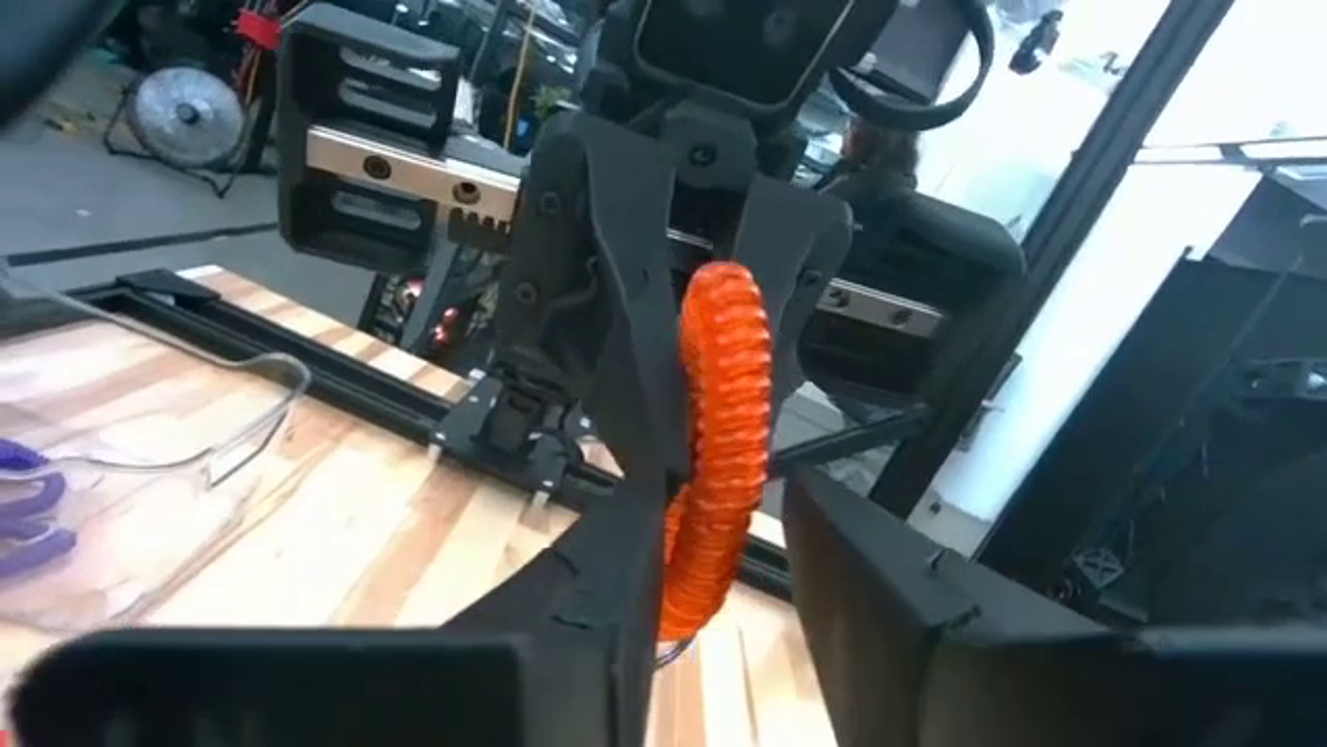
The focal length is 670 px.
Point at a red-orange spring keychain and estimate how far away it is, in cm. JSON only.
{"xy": [726, 324], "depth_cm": 10.8}
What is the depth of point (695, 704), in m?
0.484
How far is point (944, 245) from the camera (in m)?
0.178
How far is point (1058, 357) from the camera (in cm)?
375.5
